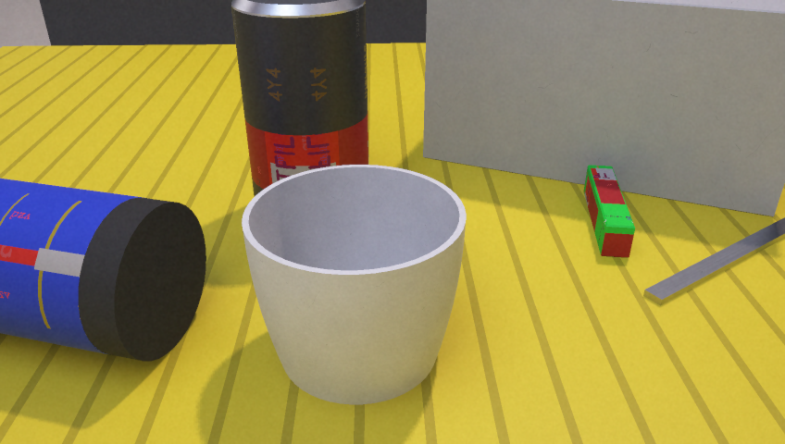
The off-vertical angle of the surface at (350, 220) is 5°.
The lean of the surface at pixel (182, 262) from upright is 0°.
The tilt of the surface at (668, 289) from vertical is 89°.
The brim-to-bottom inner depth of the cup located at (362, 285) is 6.4 cm.
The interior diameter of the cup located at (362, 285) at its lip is 7.8 cm.
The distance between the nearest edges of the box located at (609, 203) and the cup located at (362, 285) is 10.2 cm.
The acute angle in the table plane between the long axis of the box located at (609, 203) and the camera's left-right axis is 83°.
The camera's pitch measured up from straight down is 60°.
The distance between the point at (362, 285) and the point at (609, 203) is 18.8 cm.
